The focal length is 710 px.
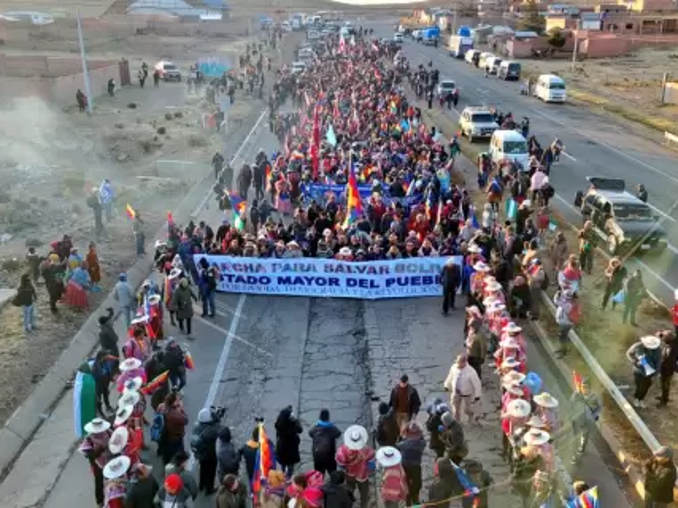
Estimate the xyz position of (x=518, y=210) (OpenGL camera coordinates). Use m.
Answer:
(5.04, 1.23, -19.85)

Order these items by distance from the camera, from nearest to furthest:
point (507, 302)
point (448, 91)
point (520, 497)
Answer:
1. point (520, 497)
2. point (507, 302)
3. point (448, 91)

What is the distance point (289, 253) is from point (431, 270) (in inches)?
132

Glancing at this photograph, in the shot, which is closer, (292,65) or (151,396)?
(151,396)

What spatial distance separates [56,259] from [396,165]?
490 inches

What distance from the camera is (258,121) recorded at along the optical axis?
132ft

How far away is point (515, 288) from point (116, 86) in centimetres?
4318

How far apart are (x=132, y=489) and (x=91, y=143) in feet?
90.6

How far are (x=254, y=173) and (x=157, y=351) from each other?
1263 cm

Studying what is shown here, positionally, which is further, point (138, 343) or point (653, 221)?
point (653, 221)

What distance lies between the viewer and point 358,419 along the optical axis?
38.3 ft

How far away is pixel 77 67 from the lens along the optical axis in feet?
170

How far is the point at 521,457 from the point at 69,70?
49.9 meters

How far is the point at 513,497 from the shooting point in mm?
9698

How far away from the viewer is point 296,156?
25.0 meters

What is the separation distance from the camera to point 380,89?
41.5m

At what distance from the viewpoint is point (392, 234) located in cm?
1726

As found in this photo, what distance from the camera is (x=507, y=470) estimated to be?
33.8ft

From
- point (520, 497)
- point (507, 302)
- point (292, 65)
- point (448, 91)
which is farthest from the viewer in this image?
point (292, 65)

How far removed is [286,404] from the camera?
40.0 feet

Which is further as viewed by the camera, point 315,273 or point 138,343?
point 315,273

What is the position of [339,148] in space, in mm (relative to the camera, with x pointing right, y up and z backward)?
(-1, 4045, -27125)

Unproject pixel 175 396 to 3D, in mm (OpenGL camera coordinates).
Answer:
(-2267, -1969, -9825)
